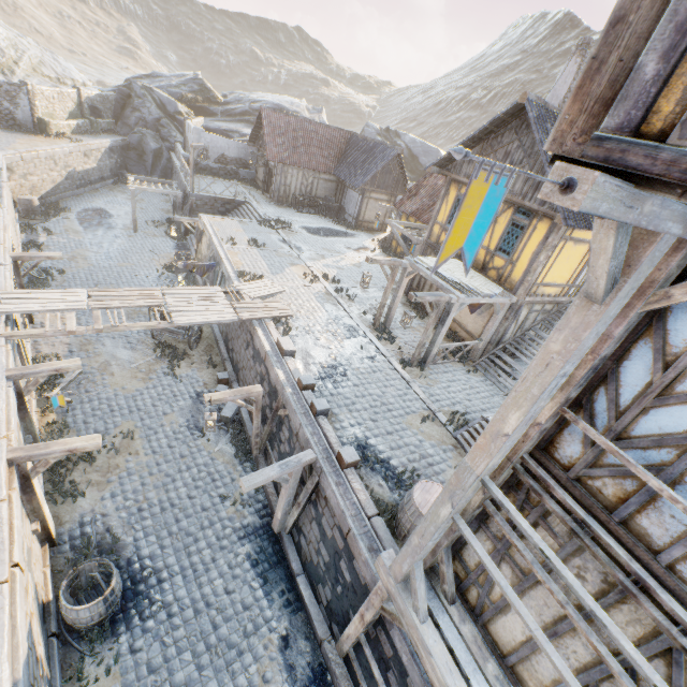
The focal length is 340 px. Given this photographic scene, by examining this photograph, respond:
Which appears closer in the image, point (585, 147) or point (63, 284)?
point (585, 147)

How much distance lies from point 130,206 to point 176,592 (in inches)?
1145

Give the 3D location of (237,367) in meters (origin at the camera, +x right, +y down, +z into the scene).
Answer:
(-4.30, 0.98, 13.96)

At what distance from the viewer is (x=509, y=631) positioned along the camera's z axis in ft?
15.9

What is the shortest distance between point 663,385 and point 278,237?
65.7ft

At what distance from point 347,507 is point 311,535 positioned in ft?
6.58

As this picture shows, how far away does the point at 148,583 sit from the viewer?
8141mm

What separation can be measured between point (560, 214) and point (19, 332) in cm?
1555

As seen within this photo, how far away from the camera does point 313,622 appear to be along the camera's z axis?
25.9 feet

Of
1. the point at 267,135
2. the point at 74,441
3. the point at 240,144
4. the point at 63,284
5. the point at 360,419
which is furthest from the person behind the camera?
the point at 240,144

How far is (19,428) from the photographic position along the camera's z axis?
8312 mm

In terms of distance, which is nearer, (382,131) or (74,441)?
(74,441)

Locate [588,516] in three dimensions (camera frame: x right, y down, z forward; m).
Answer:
(2.61, 1.85, 3.66)

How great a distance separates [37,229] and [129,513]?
66.7 feet

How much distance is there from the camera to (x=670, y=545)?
3.26 metres

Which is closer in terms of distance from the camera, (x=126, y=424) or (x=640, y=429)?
(x=640, y=429)

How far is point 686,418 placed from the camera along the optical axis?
3.11 m

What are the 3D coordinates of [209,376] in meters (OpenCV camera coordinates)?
(-5.56, 1.36, 14.30)

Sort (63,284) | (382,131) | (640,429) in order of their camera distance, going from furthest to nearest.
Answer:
(382,131) > (63,284) > (640,429)

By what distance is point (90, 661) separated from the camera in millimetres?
6852

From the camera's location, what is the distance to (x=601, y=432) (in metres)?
3.69

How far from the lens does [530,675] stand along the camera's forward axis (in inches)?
181

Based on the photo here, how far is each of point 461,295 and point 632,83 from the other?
983cm
